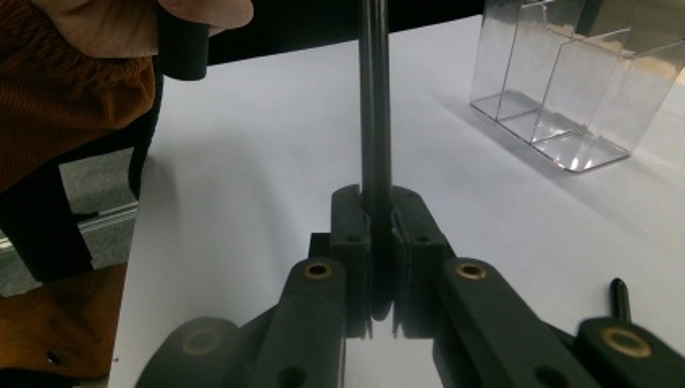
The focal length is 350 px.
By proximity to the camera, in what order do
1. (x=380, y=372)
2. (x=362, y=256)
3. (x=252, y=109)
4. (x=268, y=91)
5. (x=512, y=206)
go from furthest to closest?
(x=268, y=91), (x=252, y=109), (x=512, y=206), (x=380, y=372), (x=362, y=256)

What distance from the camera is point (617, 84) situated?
0.21 meters

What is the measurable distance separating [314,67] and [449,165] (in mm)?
253

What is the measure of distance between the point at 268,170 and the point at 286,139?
4.6cm

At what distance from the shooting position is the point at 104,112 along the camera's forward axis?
0.792ft

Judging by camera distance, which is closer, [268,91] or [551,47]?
[551,47]

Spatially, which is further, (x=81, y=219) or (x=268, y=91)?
(x=81, y=219)

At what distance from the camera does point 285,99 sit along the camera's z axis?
383 mm

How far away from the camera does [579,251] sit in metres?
0.20

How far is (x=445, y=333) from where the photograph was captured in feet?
0.23

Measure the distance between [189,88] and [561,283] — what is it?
1.410 feet

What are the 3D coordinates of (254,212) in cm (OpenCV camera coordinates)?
(-6.2, 1.4, 24.9)

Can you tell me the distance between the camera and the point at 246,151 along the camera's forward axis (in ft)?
1.02

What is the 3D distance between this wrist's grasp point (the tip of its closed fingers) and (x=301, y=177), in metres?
0.17

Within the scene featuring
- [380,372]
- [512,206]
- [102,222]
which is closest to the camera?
[380,372]

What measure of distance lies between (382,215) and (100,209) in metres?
1.56

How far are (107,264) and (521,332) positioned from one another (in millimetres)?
1349

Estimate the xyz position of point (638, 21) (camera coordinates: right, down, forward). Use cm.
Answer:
(19.6, -11.3, 23.1)

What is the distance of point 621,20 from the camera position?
0.790ft

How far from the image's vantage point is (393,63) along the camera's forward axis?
0.43m

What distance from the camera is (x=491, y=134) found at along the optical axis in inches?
11.70

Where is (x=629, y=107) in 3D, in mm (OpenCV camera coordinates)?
(185, -55, 224)

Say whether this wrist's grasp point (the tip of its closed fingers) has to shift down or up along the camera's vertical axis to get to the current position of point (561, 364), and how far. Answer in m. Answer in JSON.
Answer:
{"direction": "down", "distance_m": 0.016}

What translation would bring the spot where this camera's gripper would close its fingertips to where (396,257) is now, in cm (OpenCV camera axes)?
(0.4, 0.9, -2.9)

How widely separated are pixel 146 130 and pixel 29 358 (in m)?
0.21

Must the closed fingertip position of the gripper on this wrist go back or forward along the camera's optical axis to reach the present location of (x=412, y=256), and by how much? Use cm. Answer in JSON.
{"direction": "back", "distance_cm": 3.8}

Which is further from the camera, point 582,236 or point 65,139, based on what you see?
point 65,139
